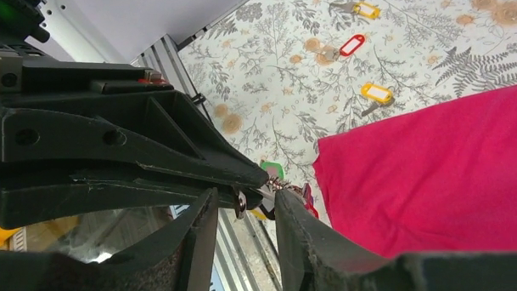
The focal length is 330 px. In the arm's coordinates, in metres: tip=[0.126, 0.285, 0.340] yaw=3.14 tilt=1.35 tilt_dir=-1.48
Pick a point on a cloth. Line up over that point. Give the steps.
Cloth: at (421, 180)
Going straight down, the gripper lands at: (353, 273)
Offset right in the picture ≈ 0.100 m
Offset up in the picture ≈ 0.103 m
Picture right, in the arm's axes = (cos(yaw), sin(yaw)) = (cos(3.14), sin(3.14)) = (-1.000, 0.002)
Picture up, in the arm's axes = (-sin(yaw), cos(yaw)) = (-0.002, -1.000)
Move = offset right * picture right + offset up * picture up = 0.100 * (-1.000, 0.002) + 0.103 * (-0.002, -1.000) = (-0.100, -0.103) m
Target = tip + move = (0.126, 0.285) + (-0.100, -0.103) = (0.026, 0.182) m
Distance to move = sqrt((-0.100)^2 + (-0.103)^2) = 0.144 m
Lined up before moving (within 0.02 m)? 0.144 >= 0.02, so no
